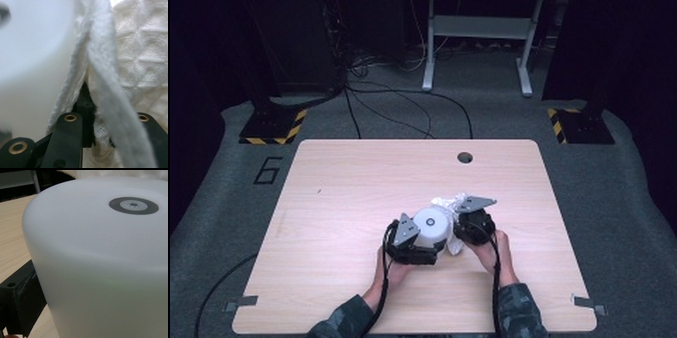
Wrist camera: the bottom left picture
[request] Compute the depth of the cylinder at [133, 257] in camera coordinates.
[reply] approximately 3.0 centimeters
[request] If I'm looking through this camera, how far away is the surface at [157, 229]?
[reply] approximately 3.7 centimeters
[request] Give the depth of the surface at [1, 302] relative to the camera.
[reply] approximately 6.7 centimeters
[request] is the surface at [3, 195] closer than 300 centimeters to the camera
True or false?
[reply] true
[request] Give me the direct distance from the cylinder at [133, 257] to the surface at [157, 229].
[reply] approximately 1.4 centimeters
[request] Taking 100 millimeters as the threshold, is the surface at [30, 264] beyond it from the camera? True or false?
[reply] false
